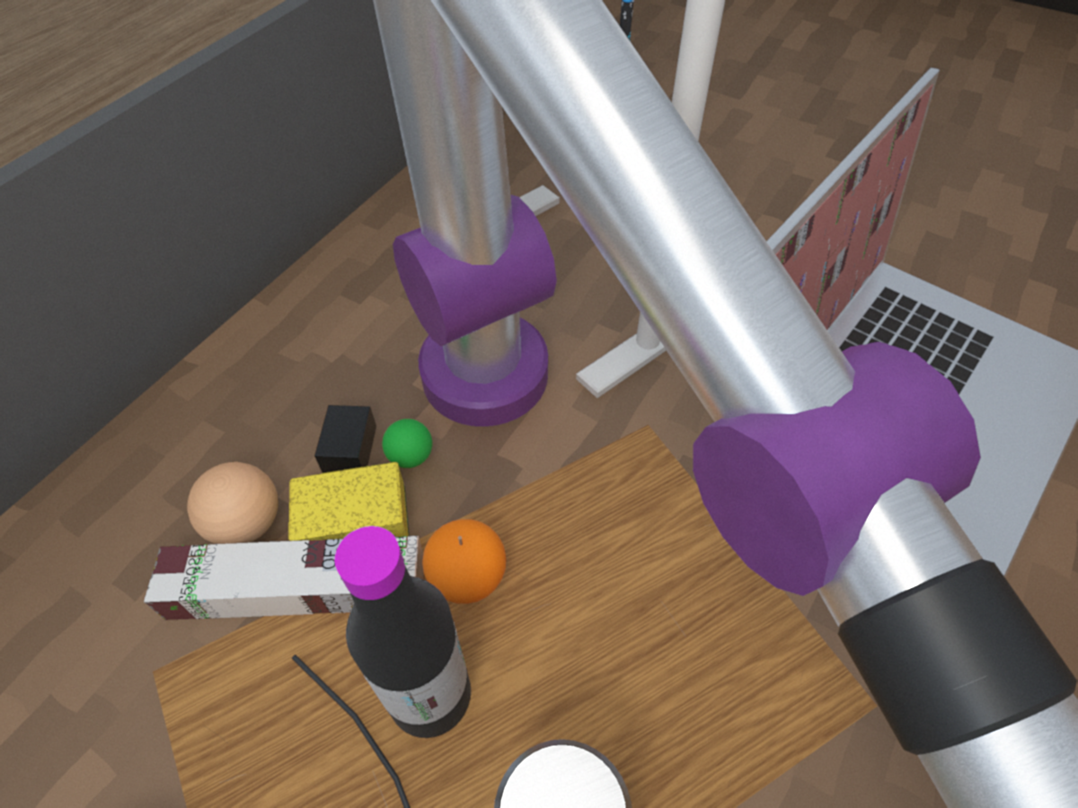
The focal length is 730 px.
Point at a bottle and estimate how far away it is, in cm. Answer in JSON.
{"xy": [402, 636], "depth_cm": 38.0}
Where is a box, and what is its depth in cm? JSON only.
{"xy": [256, 579], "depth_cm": 53.7}
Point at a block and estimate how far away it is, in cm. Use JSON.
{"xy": [345, 438], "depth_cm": 62.0}
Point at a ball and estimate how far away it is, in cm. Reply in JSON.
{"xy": [233, 504], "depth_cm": 55.1}
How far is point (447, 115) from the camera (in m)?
0.454
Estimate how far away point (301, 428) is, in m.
0.666
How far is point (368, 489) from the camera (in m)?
0.581
